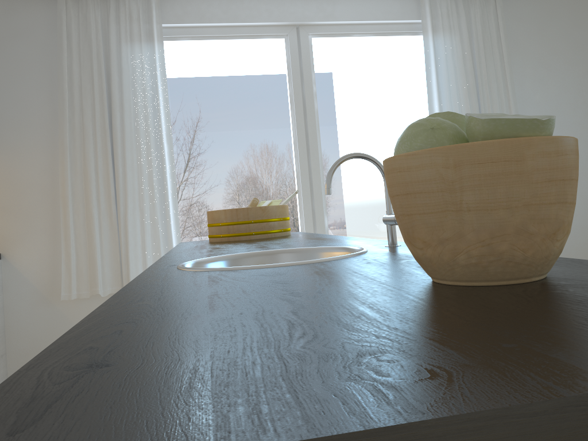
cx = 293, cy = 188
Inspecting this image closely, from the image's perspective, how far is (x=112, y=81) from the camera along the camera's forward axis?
135 inches

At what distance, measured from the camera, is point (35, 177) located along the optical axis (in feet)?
11.1

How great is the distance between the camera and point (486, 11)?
13.1ft

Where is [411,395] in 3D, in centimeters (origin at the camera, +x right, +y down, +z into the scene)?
(5, 10, 23)

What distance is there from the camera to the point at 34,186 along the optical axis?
3388mm

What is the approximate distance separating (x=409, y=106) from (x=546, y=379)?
12.8 ft

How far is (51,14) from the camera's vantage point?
3.48 m

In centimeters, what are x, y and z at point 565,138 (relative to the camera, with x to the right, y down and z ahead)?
(26, -5, 49)

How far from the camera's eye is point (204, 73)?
12.2 ft

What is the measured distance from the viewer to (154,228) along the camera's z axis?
3400mm

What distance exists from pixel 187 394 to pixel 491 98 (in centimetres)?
409

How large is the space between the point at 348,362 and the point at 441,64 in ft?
12.8

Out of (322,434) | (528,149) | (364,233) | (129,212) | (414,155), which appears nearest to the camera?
(322,434)

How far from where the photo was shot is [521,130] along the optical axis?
48cm

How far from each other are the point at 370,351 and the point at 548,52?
4479mm

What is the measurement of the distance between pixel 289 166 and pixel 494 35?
192cm

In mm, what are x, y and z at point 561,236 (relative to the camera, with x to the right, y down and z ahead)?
(264, 48, 502)

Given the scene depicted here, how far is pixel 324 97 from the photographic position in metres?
3.87

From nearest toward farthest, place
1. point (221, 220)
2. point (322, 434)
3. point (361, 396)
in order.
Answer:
point (322, 434)
point (361, 396)
point (221, 220)

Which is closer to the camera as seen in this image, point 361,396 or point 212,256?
point 361,396

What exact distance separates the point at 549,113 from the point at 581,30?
2.55 ft

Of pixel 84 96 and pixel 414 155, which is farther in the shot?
pixel 84 96

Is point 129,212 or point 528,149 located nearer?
point 528,149
